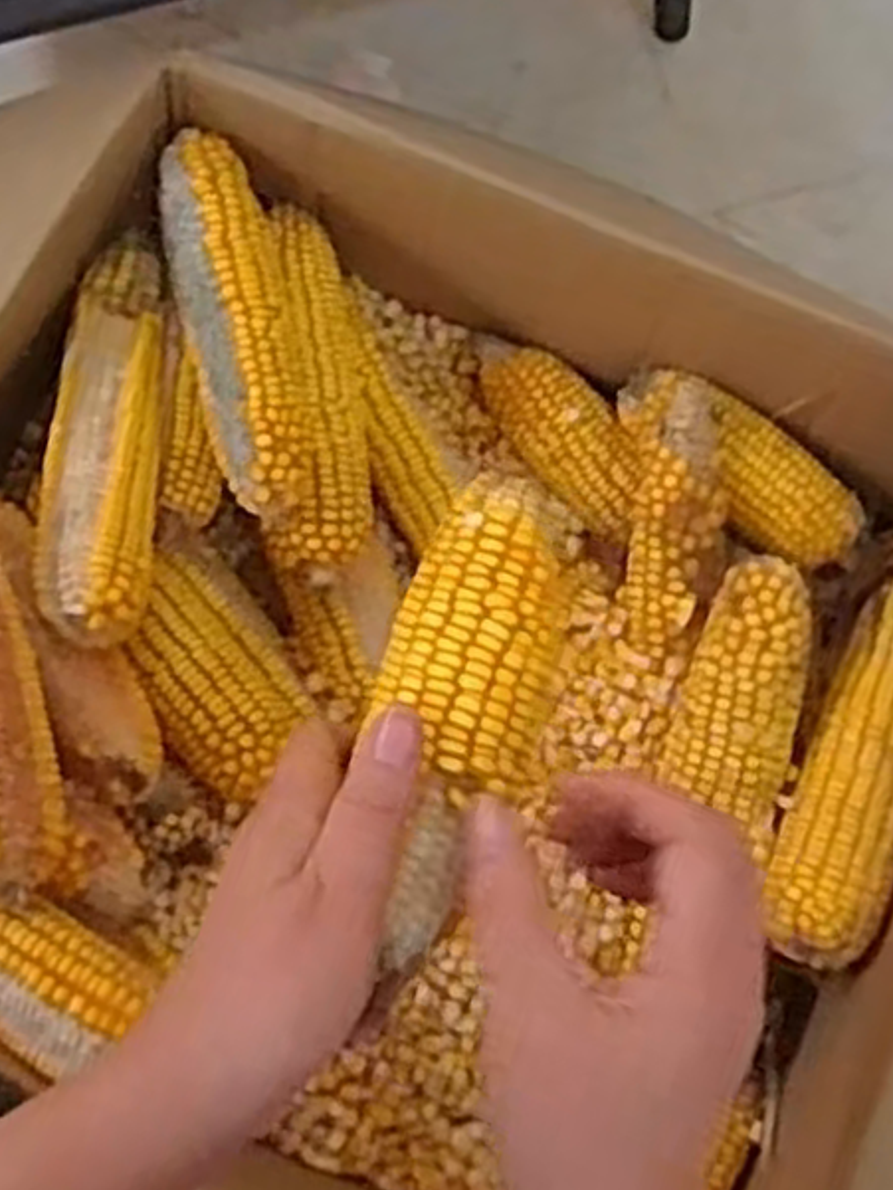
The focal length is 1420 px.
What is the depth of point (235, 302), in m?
0.624
